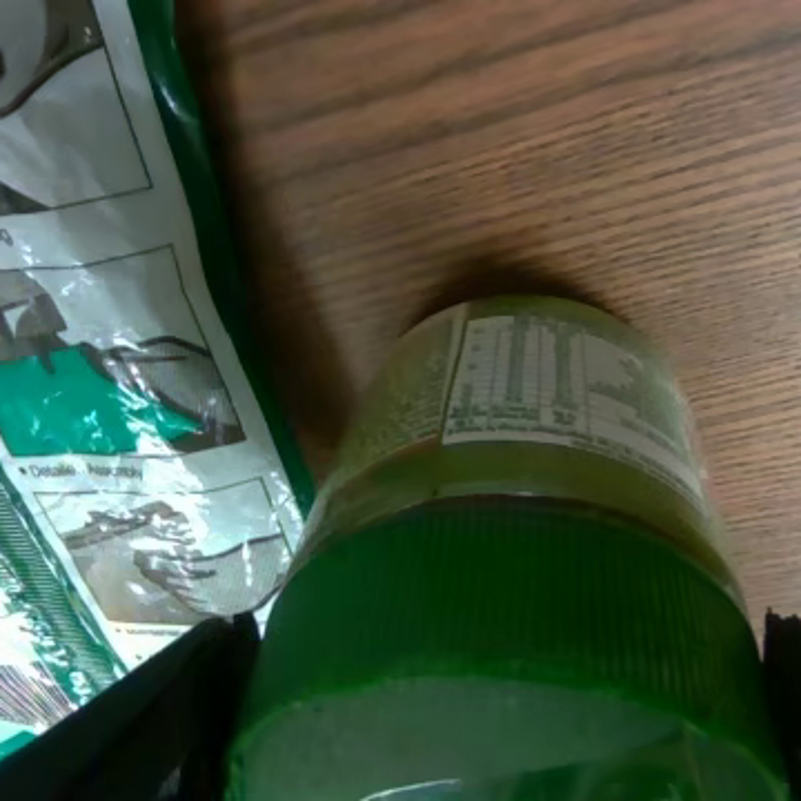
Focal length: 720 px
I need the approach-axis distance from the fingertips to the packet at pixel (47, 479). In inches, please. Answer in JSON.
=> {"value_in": 2.1}
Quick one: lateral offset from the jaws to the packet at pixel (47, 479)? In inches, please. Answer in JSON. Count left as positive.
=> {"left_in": 3.5}
